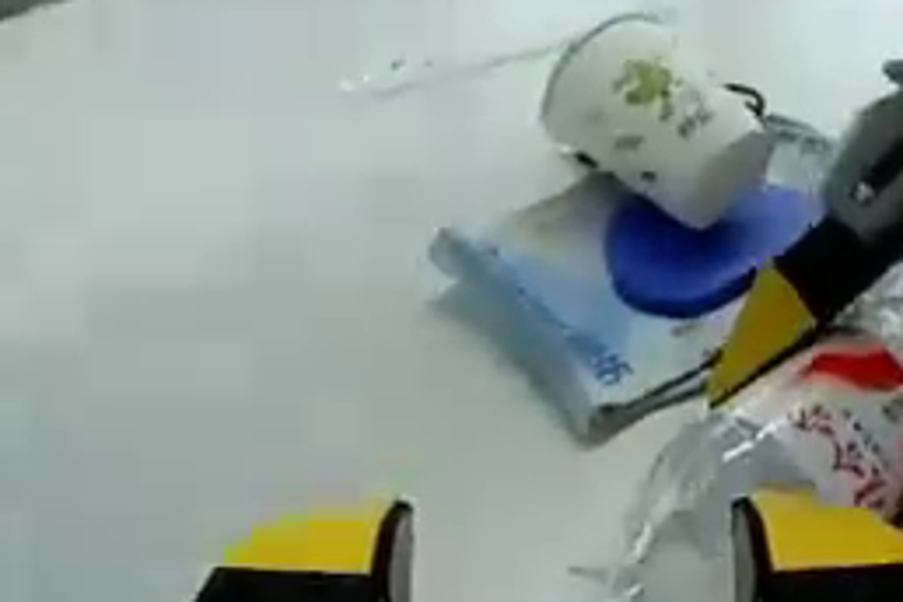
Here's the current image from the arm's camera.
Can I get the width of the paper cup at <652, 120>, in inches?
around 2.3 inches
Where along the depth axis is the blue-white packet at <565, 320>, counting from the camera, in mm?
around 273 millimetres
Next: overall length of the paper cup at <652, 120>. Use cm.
around 9.9 centimetres
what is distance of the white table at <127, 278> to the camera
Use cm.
around 30.8 centimetres
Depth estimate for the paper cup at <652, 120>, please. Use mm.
around 289 millimetres
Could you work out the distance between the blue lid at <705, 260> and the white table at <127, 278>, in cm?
around 26.2 centimetres
